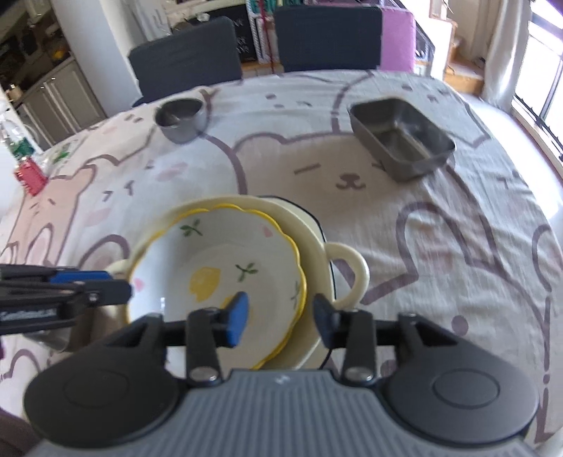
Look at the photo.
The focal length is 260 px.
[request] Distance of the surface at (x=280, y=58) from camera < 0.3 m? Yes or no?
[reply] no
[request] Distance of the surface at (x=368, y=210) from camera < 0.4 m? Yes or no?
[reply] yes
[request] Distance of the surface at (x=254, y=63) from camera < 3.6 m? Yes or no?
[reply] yes
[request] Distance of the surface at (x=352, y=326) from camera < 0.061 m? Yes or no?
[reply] no
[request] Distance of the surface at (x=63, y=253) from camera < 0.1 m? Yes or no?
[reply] no
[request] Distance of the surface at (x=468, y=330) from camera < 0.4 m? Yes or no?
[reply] yes
